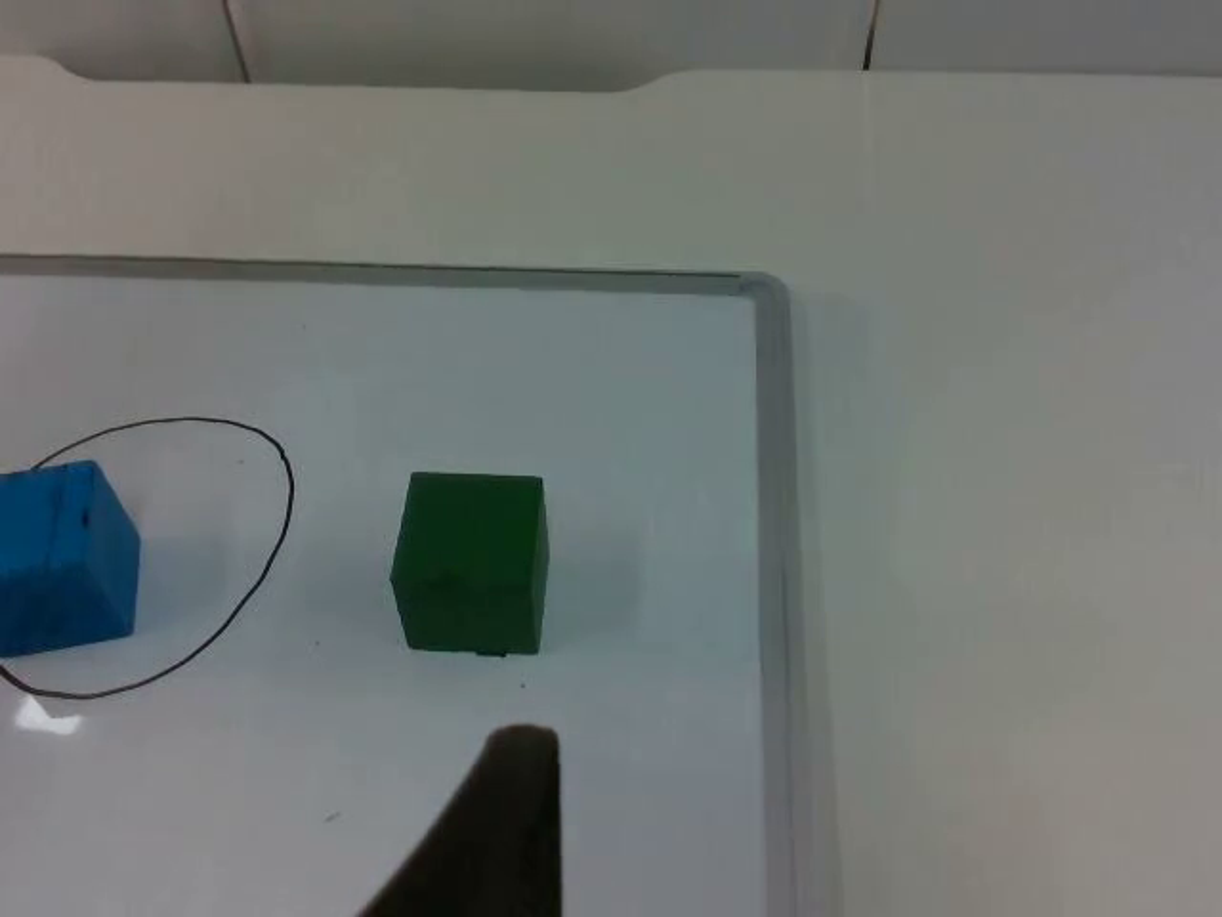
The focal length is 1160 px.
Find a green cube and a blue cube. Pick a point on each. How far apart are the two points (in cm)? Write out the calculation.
Green cube: at (468, 574), depth ≈ 40.2 cm
Blue cube: at (69, 543), depth ≈ 41.5 cm
Gap in the image plane ≈ 14.2 cm
Depth gap = 41.5 - 40.2 = 1.3 cm
Straight-line distance = √(gap in the image plane² + depth gap²) = √(14.2² + 1.3²) = 14.3 cm
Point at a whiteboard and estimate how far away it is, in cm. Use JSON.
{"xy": [264, 782], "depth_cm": 40.8}
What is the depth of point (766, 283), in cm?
57.1
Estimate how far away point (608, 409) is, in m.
0.521
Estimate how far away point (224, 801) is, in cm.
40.4
